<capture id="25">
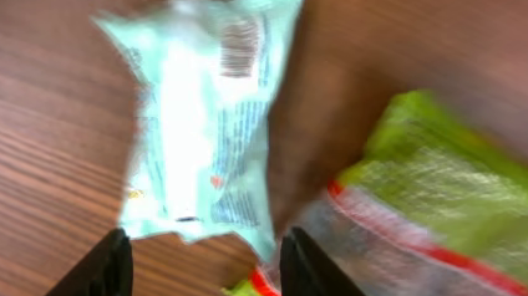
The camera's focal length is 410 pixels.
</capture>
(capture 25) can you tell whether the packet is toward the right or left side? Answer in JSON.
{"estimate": "right"}
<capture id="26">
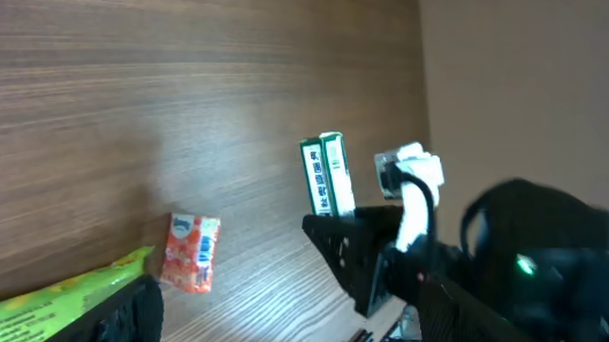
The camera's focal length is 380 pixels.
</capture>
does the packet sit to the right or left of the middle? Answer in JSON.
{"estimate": "left"}
